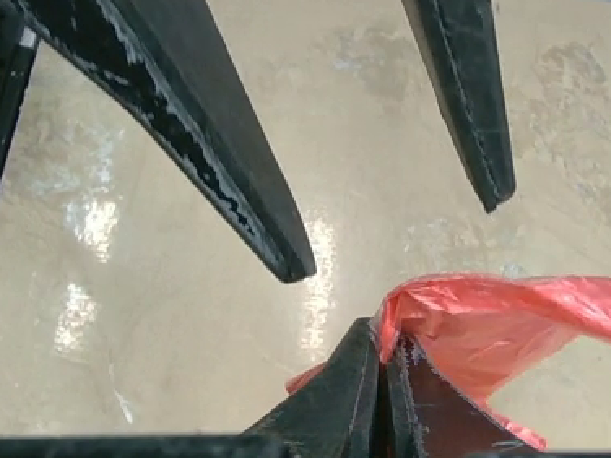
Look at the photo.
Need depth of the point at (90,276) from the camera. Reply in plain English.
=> It's 501 mm away.
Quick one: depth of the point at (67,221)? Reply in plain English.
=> Its depth is about 515 mm.
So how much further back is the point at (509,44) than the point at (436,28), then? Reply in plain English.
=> Looks like 561 mm.
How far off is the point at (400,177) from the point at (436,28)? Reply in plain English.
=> About 488 mm, straight-line.
